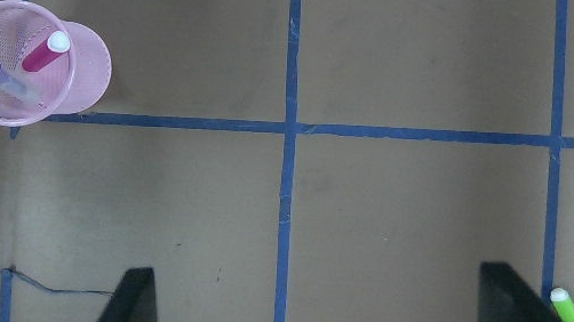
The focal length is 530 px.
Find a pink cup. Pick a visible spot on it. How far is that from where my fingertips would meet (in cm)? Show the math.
Where the fingertips would meet: pixel (313, 276), depth: about 16.0 cm
Pink cup: pixel (6, 29), depth: about 42.2 cm
Ahead = object depth - fingertip depth = 42.2 - 16.0 = 26.2 cm
Right of the fingertips: about -22.4 cm
Down from the fingertips: about -10.3 cm
Distance = sqrt(ahead^2 + right^2 + down^2) = sqrt(26.2^2 + (-22.4)^2 + (-10.3)^2) = 36.0 cm
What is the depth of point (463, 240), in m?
0.478
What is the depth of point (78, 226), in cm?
47.9
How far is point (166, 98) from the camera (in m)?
0.479
